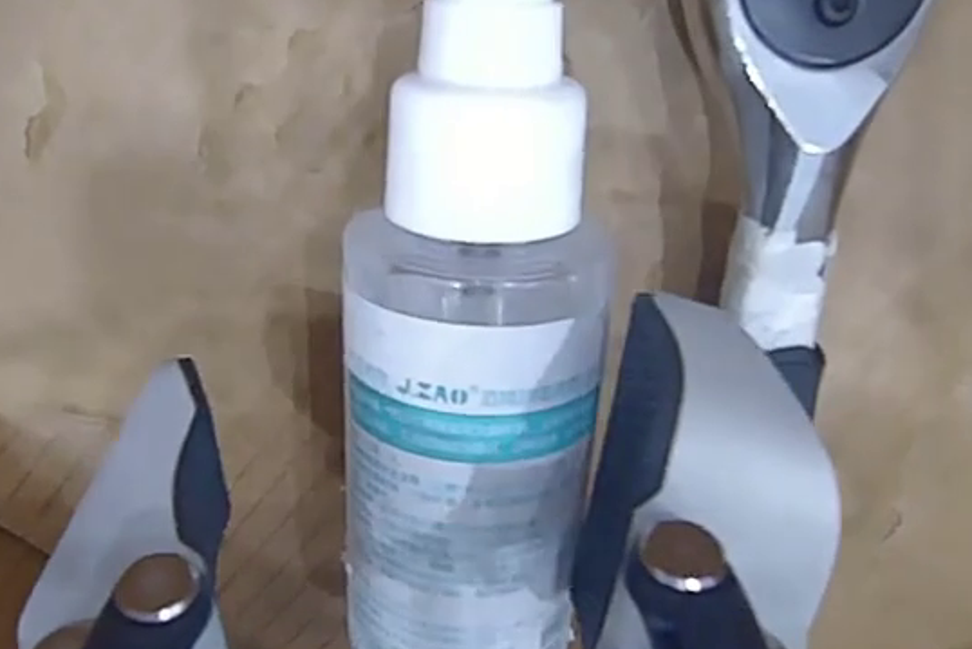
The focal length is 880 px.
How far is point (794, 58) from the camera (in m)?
0.112
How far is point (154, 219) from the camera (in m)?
0.147
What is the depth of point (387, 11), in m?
0.131
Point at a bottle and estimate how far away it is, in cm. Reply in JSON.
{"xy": [477, 288], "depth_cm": 10.4}
